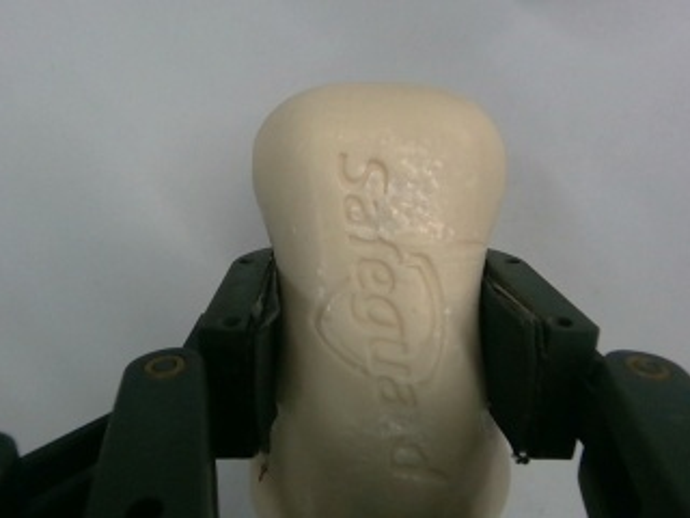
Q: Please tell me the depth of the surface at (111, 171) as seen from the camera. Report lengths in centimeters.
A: 15.6
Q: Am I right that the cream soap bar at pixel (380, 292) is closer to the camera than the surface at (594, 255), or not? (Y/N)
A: Y
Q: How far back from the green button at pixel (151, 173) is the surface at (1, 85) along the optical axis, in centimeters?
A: Can't see any green button
